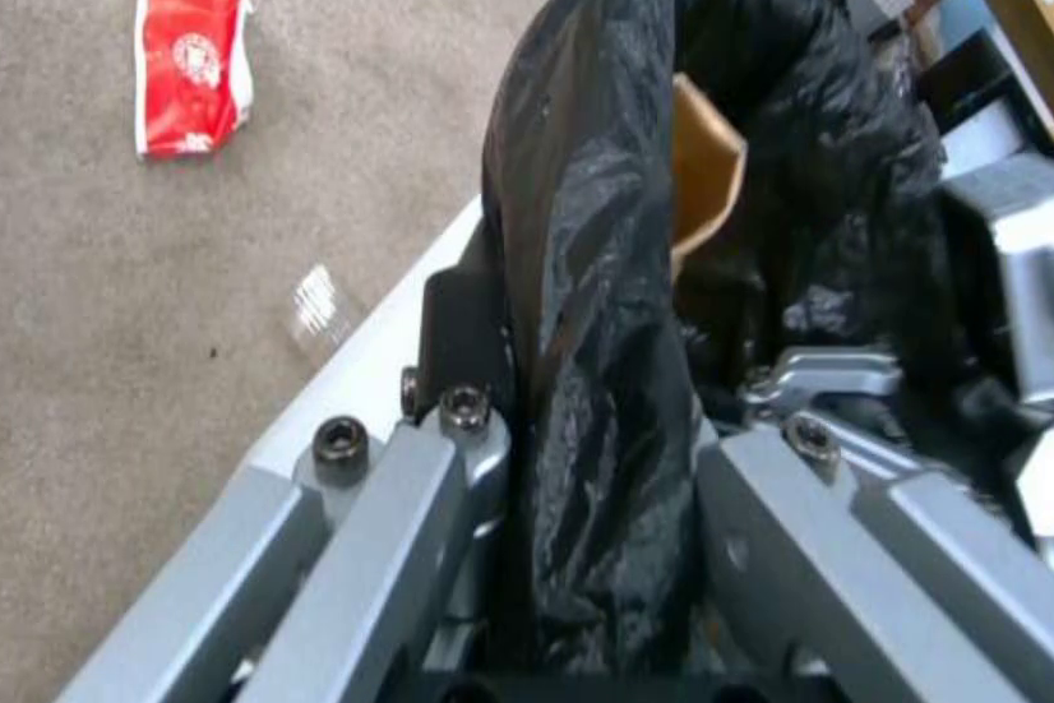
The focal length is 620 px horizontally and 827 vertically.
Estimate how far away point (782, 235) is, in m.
0.214
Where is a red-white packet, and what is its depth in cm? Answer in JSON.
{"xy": [194, 78], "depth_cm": 55.1}
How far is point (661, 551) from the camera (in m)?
0.078
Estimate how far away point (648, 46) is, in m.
0.110
